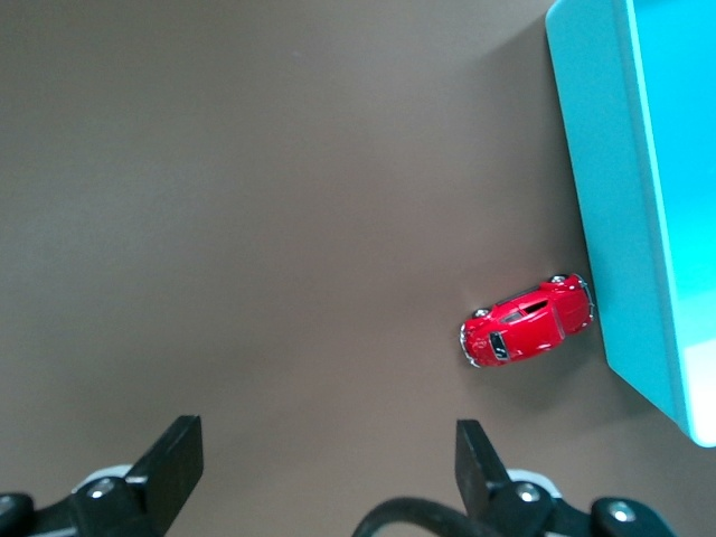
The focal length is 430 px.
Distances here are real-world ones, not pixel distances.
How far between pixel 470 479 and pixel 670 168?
10.95 inches

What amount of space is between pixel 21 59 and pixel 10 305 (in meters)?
0.144

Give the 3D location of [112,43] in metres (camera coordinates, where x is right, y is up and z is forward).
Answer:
(-0.142, 0.130, 0.246)

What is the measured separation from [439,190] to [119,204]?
196mm

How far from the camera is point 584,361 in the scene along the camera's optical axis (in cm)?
30.3

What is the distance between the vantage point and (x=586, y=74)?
23.3 centimetres

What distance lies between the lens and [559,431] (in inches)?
12.13

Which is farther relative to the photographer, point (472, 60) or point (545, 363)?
point (545, 363)

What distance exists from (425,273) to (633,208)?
0.121 meters

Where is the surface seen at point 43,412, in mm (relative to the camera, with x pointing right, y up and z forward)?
(-204, -91, 275)

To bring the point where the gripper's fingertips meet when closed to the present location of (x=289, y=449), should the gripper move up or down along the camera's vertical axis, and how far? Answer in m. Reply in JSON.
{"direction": "down", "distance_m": 0.062}

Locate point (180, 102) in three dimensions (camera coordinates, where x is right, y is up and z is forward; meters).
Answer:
(-0.106, 0.099, 0.253)

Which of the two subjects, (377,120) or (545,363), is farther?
(545,363)

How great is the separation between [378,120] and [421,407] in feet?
0.627

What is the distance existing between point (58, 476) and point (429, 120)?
1.085ft

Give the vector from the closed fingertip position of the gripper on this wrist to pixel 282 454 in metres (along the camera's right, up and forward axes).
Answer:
(-0.043, -0.066, 0.130)

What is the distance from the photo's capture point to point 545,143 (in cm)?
27.6

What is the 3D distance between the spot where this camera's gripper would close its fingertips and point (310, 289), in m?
0.125

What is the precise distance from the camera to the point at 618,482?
318 millimetres

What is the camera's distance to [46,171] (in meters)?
0.253

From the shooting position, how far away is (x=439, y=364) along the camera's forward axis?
29.3cm

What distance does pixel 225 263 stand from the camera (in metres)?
0.271

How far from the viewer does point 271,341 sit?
11.07 inches

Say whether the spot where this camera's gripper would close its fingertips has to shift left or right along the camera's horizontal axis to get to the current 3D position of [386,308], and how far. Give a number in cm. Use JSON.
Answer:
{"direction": "right", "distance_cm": 2.8}
